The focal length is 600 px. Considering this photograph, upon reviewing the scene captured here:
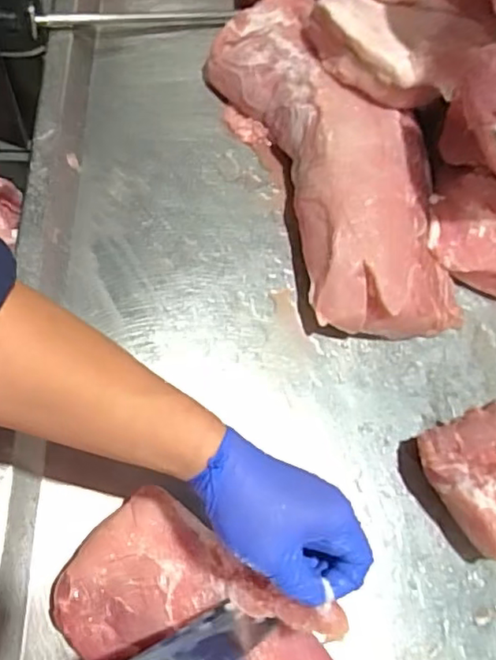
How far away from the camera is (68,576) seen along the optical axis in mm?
439

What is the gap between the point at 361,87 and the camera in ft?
2.10

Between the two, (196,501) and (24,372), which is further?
(196,501)

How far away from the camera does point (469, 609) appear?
0.54 meters

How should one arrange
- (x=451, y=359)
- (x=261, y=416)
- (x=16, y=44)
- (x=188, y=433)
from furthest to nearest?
(x=16, y=44), (x=451, y=359), (x=261, y=416), (x=188, y=433)

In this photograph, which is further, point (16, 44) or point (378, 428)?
point (16, 44)

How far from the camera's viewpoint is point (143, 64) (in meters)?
0.71

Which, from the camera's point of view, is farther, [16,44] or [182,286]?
[16,44]

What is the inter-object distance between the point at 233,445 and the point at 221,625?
0.14 meters

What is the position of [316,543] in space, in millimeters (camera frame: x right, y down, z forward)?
(41, 138, 385)

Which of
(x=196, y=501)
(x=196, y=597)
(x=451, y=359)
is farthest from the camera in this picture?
(x=451, y=359)

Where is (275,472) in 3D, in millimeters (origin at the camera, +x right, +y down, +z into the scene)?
(15, 91, 381)

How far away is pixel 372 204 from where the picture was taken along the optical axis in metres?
0.59

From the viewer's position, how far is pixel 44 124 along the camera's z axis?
24.04 inches

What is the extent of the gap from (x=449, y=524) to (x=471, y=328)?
0.656 ft

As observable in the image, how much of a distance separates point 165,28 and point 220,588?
2.026 feet

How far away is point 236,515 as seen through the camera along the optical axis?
1.204 ft

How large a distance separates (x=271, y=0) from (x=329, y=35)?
0.10 metres

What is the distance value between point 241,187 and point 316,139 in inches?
3.55

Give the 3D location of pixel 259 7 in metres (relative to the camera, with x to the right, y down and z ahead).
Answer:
(0.005, -0.341, 0.676)

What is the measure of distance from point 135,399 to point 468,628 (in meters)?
0.38

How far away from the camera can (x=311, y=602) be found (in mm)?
390

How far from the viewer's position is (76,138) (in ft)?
2.05
